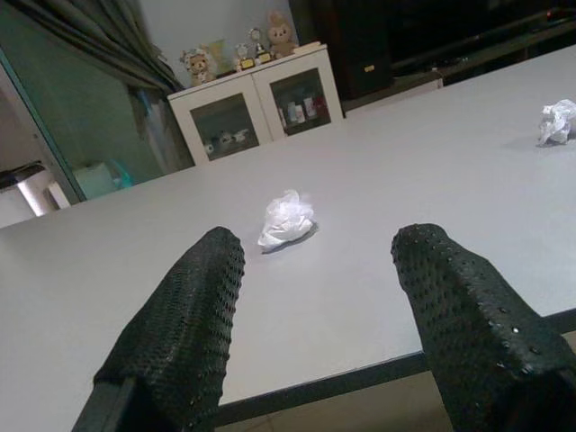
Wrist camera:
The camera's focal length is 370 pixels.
[INFO] lens-to-surface at (435,257) distance: 8 centimeters
[INFO] lens-to-surface at (409,265) distance: 10 centimeters
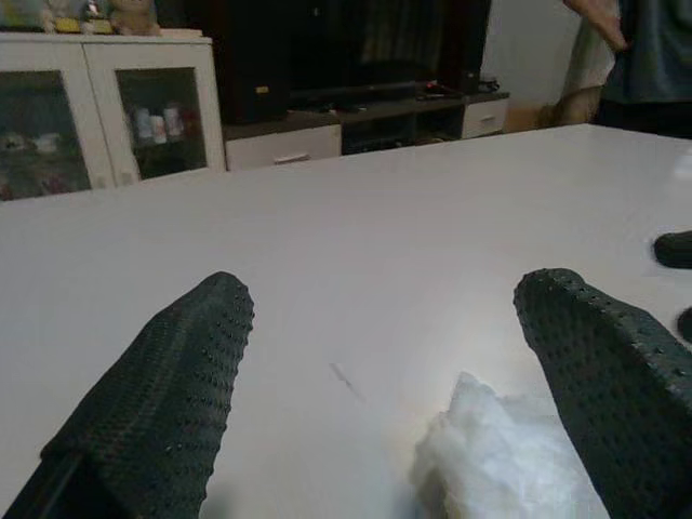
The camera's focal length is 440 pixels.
[INFO] lens-to-person near (627,60) distance: 111 centimeters
[INFO] lens-to-surface at (169,102) distance: 108 centimeters
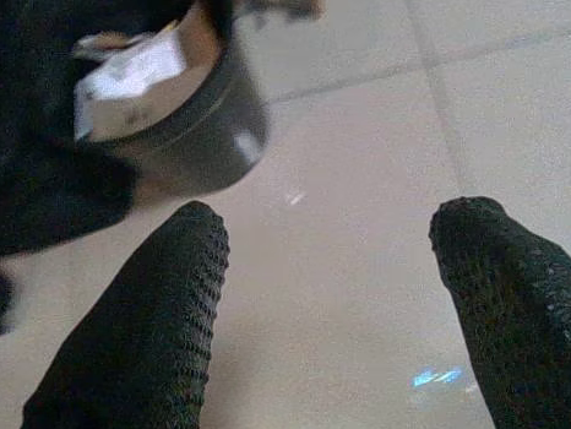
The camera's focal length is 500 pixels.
[INFO] lens-to-rubbish bin near (185,125) distance: 50 centimeters
[INFO] lens-to-surface at (424,16) distance: 74 centimeters
